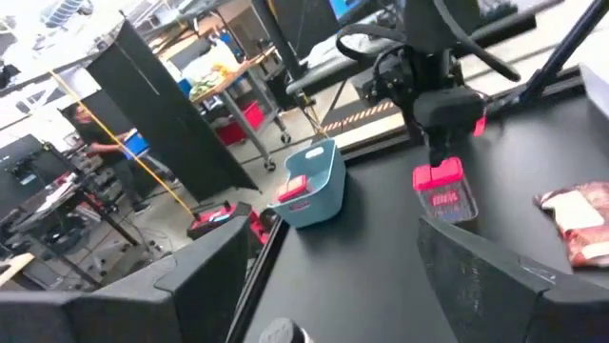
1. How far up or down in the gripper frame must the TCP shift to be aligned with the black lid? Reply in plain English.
194 millimeters down in the wrist view.
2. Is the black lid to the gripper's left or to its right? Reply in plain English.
left
